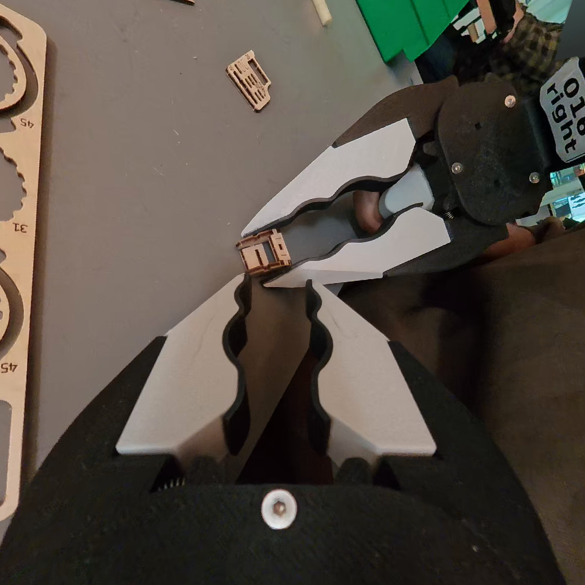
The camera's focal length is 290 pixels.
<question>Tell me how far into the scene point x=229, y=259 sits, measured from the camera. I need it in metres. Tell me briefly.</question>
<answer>0.154 meters from the camera.</answer>
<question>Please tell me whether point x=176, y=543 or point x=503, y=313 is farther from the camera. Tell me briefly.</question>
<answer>Point x=503, y=313, I'd say.</answer>
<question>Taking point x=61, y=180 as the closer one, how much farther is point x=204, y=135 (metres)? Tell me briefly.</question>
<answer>Around 0.054 meters deeper.</answer>
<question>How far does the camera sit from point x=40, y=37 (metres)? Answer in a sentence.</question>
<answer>It's roughly 0.111 meters from the lens.</answer>
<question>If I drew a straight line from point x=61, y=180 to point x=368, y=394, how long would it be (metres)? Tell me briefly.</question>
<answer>Approximately 0.129 meters.</answer>
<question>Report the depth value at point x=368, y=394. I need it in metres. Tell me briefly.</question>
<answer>Close to 0.075 meters.</answer>
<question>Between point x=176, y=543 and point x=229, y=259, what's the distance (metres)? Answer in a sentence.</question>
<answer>It comes to 0.125 meters.</answer>
